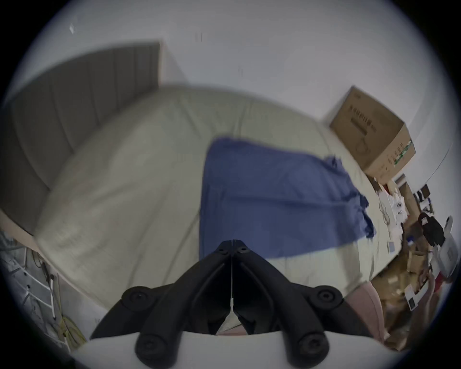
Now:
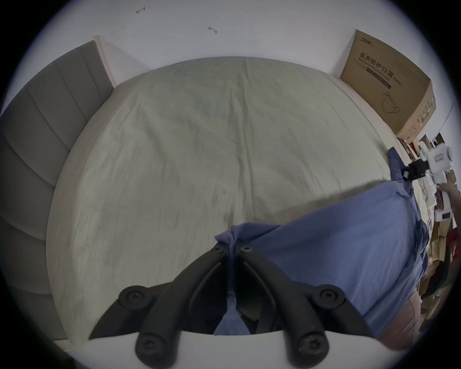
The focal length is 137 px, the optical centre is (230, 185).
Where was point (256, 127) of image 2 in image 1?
[244, 133]
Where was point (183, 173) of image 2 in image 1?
[206, 139]
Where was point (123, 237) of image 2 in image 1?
[167, 153]
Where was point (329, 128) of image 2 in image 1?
[288, 145]
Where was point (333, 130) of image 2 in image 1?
[290, 146]
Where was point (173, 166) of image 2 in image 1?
[202, 136]
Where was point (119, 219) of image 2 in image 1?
[167, 146]
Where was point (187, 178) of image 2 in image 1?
[207, 141]
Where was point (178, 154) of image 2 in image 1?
[205, 132]
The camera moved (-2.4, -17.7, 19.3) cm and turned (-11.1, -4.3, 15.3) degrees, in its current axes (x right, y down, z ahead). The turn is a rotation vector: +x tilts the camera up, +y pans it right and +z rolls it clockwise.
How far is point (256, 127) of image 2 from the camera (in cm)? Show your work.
Match in image 1: (244, 133)
Lens distortion: small
With the camera's turn undone = (244, 133) rotated by (11.1, 4.3, -15.3) degrees = (237, 96)
Parallax in y = 96 - 127 = -31 px
Pixels from centre = 96 - 185 = -89 px
Depth = (focal length * move down - pixels from centre * move ahead) / parallax = (137 * (-17.7) - (-89) * 19.3) / (-31) = (-2424.9 - (-1717.7)) / (-31) = -707.2 / (-31) = 22.8 cm
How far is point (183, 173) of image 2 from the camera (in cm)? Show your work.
Match in image 1: (206, 139)
Lens distortion: small
With the camera's turn undone = (206, 139) rotated by (11.1, 4.3, -15.3) degrees = (199, 116)
Parallax in y = 116 - 173 = -57 px
Pixels from centre = 116 - 185 = -69 px
Depth = (focal length * move down - pixels from centre * move ahead) / parallax = (137 * (-17.7) - (-69) * 19.3) / (-57) = (-2424.9 - (-1331.7)) / (-57) = -1093.2 / (-57) = 19.2 cm
